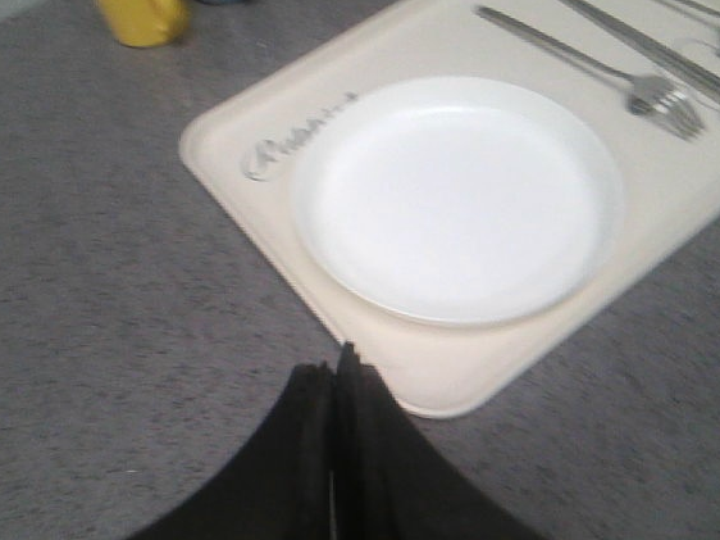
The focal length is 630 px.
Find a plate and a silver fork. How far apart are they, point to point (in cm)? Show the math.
Plate: pixel (458, 199), depth ≈ 38.0 cm
Silver fork: pixel (654, 96), depth ≈ 40.9 cm
Offset in the image plane ≈ 14.8 cm
Depth offset = 40.9 - 38.0 = 2.9 cm
Straight-line distance = √(offset in the image plane² + depth offset²) = √(14.8² + 2.9²) = 15.1 cm
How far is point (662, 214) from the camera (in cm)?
35.8
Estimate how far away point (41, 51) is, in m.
0.528
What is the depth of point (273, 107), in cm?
45.2
